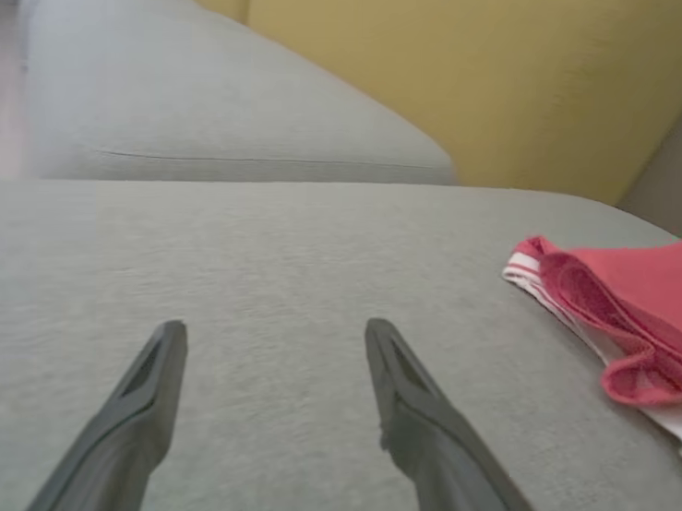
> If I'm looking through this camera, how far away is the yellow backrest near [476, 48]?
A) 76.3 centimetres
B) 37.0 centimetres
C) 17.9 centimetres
A)
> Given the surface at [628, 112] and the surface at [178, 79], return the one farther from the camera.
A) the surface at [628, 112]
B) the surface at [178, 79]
A)
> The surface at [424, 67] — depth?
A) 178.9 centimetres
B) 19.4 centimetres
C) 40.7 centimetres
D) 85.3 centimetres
D)
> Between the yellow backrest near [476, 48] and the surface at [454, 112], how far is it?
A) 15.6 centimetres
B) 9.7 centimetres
B)
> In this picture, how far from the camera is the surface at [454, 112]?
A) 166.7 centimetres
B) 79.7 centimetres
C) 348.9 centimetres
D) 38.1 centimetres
B)
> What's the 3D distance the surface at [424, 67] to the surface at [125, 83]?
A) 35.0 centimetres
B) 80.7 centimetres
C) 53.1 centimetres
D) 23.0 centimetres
C)
